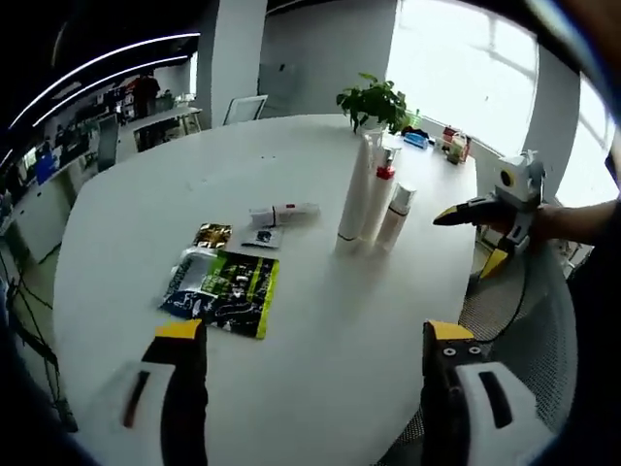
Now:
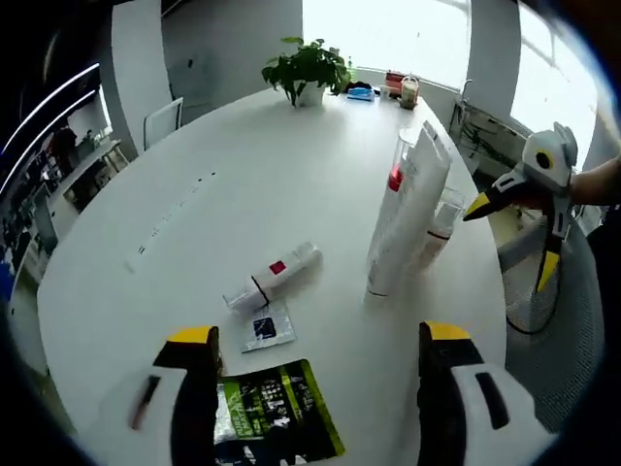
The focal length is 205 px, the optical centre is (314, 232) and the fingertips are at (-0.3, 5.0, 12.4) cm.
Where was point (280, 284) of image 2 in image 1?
[286, 214]
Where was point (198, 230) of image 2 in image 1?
[248, 182]
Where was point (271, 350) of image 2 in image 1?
[260, 248]
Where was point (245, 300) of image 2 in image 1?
[261, 215]
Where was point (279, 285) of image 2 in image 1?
[285, 215]
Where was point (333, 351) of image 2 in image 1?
[298, 264]
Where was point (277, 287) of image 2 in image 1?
[284, 215]
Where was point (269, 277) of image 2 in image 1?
[282, 208]
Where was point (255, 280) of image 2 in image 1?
[273, 207]
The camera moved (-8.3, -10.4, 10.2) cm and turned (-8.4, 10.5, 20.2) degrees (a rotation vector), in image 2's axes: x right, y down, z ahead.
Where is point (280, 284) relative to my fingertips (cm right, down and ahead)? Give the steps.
In image 1: (286, 214)
Lens distortion: small
With the camera's turn undone = (286, 214) rotated by (8.4, -10.5, -20.2) degrees = (236, 201)
Disparity in y = 201 − 284 = -83 px
Pixels from centre = 201 − 232 = -31 px
Depth = (focal length × move down − pixels from centre × move ahead) / disparity = (205 × (-10.4) − (-31) × 10.2) / (-83) = (-2132 − (-316.2)) / (-83) = -1815.8 / (-83) = 21.9 cm
Right of the camera ≈ -3.6 cm
Down from the camera ≈ 5.8 cm
From the fingertips = (right, down, depth) − fingertips = (-3.6, 5.8, 21.9) − (-0.3, 5.0, 12.4) = (-3.3, 0.8, 9.5) cm
Between the fingers? no
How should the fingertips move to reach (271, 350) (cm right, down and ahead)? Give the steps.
In image 1: (260, 248)
Lens distortion: too large to triangulate
Depth ≈ 18.4 cm
Right of the camera ≈ -4.5 cm
Down from the camera ≈ 12.3 cm
From the fingertips = (right, down, depth) − fingertips = (-4.5, 12.3, 18.4) − (-0.3, 5.0, 12.4) = (-4.2, 7.3, 6.0) cm
Between the fingers? no
